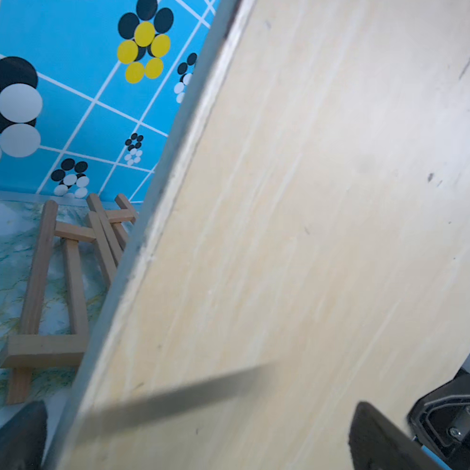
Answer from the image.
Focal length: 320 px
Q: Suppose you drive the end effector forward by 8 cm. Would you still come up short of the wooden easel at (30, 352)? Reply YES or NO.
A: YES.
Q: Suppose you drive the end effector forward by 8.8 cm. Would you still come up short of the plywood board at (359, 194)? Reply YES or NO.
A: NO.
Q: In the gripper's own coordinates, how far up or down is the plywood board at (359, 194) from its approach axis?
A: Up by 5.3 cm.
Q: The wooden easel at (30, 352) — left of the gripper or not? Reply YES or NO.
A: YES.
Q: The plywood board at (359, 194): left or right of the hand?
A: Right.
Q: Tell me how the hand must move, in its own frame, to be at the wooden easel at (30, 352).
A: Left by 16.4 cm, down by 15.3 cm and forward by 17.7 cm.
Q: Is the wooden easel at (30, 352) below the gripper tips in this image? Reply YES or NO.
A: NO.
